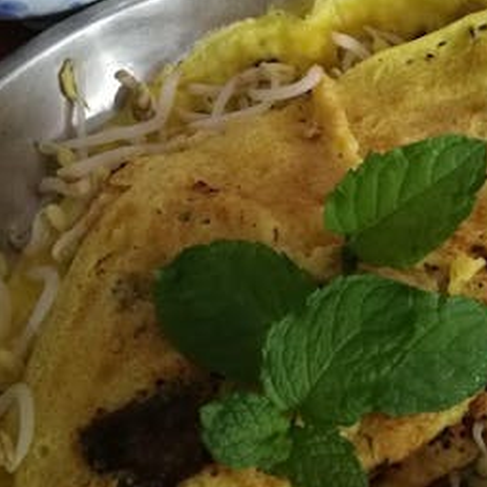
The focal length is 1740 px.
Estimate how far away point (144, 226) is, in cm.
46.8
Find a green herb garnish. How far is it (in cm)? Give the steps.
Pixel: (335, 323)
Endpoints: (209, 449), (484, 178)
Apparent size = sqrt((484 - 209)^2 + (449 - 178)^2) = 386 px
Physical size ≈ 9.2 cm
Distance from the camera = focal length * physical size / apparent size = 1740 * 9.2 / 386 = 41.5 cm
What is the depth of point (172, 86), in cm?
52.7
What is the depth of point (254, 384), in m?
0.423
